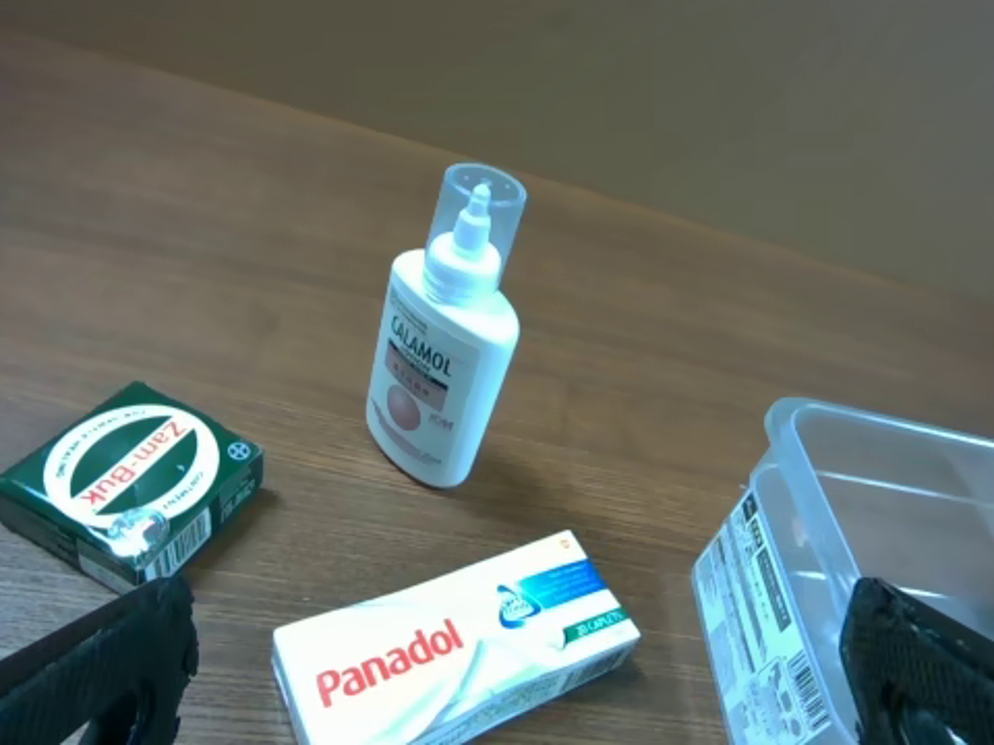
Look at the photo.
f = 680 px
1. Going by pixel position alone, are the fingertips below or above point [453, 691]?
Above
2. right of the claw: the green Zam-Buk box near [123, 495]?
No
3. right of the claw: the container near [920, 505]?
Yes
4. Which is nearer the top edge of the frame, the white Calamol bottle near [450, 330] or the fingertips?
The white Calamol bottle near [450, 330]
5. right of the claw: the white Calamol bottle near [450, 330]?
No
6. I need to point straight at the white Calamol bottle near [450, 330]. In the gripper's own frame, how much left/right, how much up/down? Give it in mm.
28 millimetres left, then 23 millimetres down
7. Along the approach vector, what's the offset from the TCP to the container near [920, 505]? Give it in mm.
Around 153 millimetres
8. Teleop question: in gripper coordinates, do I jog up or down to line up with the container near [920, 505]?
Down
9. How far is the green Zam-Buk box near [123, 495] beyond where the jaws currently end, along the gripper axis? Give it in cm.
Around 11.7 centimetres
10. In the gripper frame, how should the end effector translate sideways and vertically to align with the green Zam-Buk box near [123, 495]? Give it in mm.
139 millimetres left, then 67 millimetres down
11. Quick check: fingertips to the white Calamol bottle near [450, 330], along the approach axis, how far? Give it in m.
Around 0.160 metres
